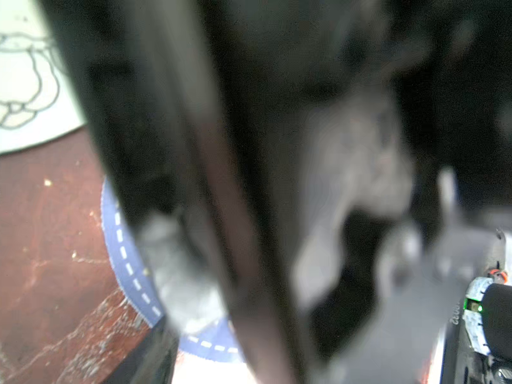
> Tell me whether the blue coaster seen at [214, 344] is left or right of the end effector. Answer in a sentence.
The side of the gripper that the blue coaster seen at [214, 344] is on is the left.
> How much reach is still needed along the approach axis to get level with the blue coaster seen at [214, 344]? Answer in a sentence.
Along the tool axis, the blue coaster seen at [214, 344] sits beyond the tool tip by 7 millimetres.
